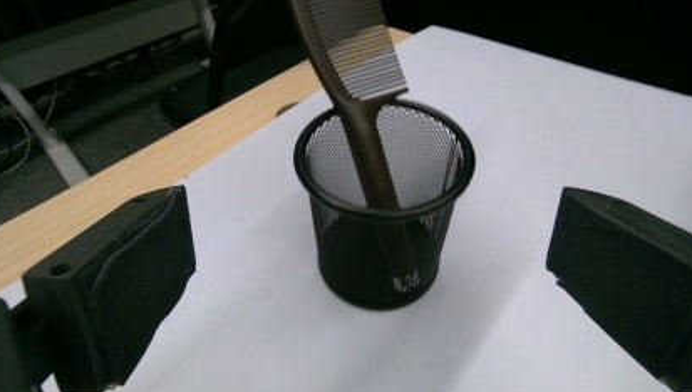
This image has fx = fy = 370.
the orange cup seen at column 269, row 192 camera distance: not in this picture
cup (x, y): column 384, row 240
